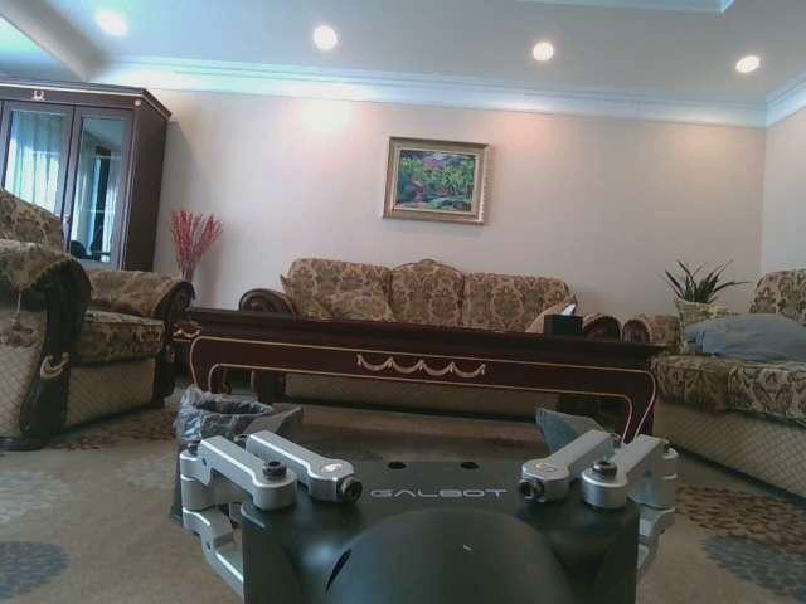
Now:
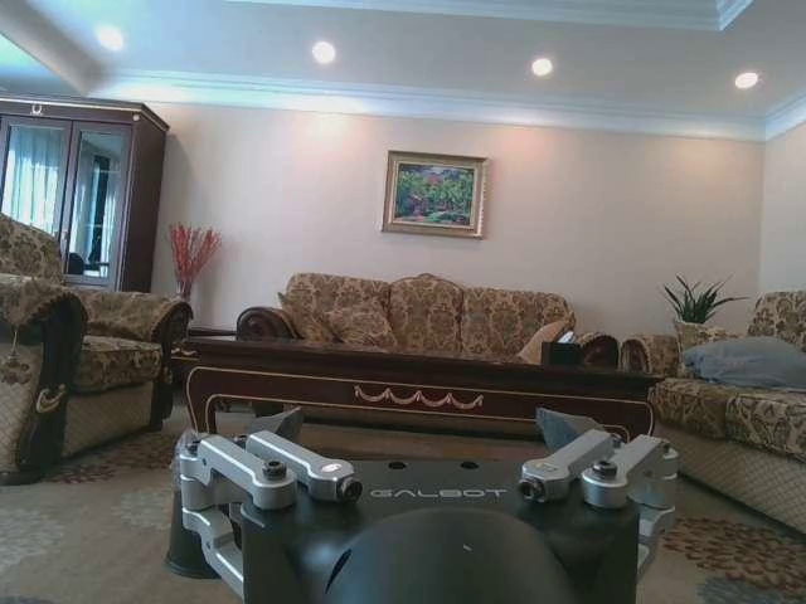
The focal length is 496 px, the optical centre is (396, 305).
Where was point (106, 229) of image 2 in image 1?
[108, 216]
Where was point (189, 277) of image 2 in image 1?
[191, 263]
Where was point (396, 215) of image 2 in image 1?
[397, 202]
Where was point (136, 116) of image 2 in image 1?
[138, 101]
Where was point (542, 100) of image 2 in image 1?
[543, 86]
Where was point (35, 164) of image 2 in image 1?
[37, 150]
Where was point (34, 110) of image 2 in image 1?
[36, 95]
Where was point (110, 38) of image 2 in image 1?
[112, 24]
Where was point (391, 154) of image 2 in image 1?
[392, 140]
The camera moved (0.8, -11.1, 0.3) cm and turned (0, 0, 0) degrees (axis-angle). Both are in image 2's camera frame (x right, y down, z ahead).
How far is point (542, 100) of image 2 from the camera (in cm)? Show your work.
In image 1: (543, 86)
Lens distortion: small
Corrected for the turn = (543, 86) rotated by (0, 0, 0) degrees = (543, 86)
Parallax in y = 86 − 100 = -14 px
Pixels from centre = 86 − 305 = -219 px
Depth = (focal length × move down − pixels from centre × move ahead) / parallax = (496 × (-11.1) − (-219) × 0.3) / (-14) = (-5505.6 − (-65.7)) / (-14) = -5439.9 / (-14) = 388.6 cm
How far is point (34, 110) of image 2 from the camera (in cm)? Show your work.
In image 1: (36, 95)
Lens distortion: small
Corrected for the turn = (36, 95) rotated by (0, 0, 0) degrees = (36, 95)
Parallax in y = 95 − 110 = -15 px
Pixels from centre = 95 − 305 = -210 px
Depth = (focal length × move down − pixels from centre × move ahead) / parallax = (496 × (-11.1) − (-210) × 0.3) / (-15) = (-5505.6 − (-63)) / (-15) = -5442.6 / (-15) = 362.8 cm
